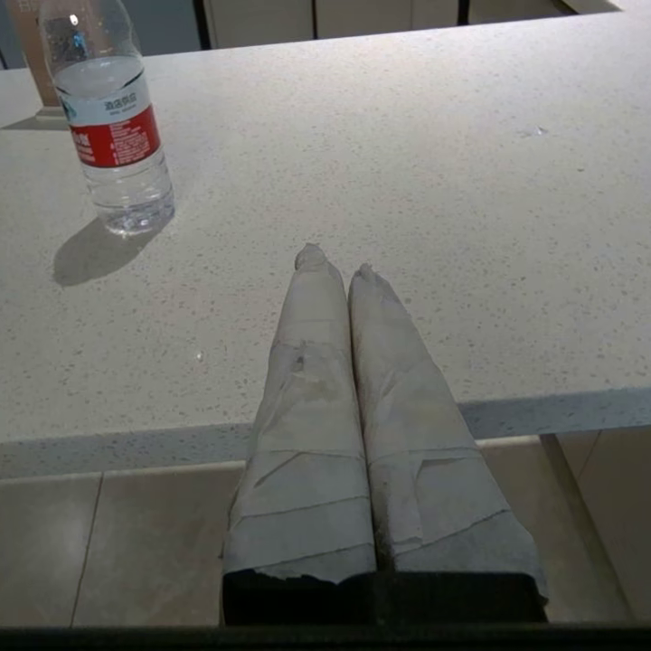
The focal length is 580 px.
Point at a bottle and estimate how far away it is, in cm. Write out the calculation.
Location: (86, 25)
Edge pixels: (69, 122), (150, 101)
Size in the image = sqrt((150 - 69)^2 + (122 - 101)^2) = 84 px
Real size ≈ 5.9 cm
Distance from the camera = focal length * real size / size in the image = 580 * 5.9 / 84 = 40.7 cm
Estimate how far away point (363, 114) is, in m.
0.588
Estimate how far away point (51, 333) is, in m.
0.394
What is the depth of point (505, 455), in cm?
127.7
